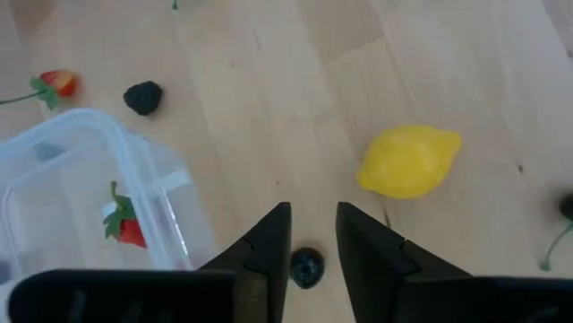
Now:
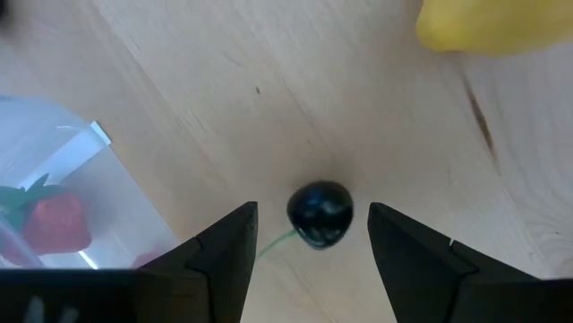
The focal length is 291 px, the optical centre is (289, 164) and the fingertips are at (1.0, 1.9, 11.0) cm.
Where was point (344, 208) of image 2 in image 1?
[319, 266]
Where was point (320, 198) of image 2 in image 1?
[307, 257]
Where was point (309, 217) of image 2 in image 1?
[299, 267]
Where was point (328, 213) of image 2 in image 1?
[310, 267]
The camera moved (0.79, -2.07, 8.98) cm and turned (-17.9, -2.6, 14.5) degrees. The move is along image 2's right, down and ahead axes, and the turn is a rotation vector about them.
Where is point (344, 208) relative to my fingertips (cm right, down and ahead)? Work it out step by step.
In image 1: (319, 266)
Lens distortion: small
Corrected for the turn = (319, 266) rotated by (17.9, 2.6, -14.5) degrees = (343, 161)
Disparity in y = 161 - 208 = -47 px
Pixels from centre = 161 - 164 = -3 px
Depth = (focal length · move down - pixels from centre · move ahead) / disparity = (291 · (-2.07) - (-3) · 8.98) / (-47) = (-602.37 - (-26.94)) / (-47) = -575.43 / (-47) = 12.2 cm
Right of the camera = (x - centre x) · depth / focal length = (344 - 289) · 12.2 / 291 = 2.3 cm
Down from the camera = (y - centre y) · depth / focal length = (208 - 164) · 12.2 / 291 = 1.8 cm
From the fingertips = (right, down, depth) - fingertips = (2.3, 1.8, 12.2) - (1.0, 1.9, 11.0) = (1.3, -0.1, 1.2) cm
Would the fingertips close on that exact spot? maybe
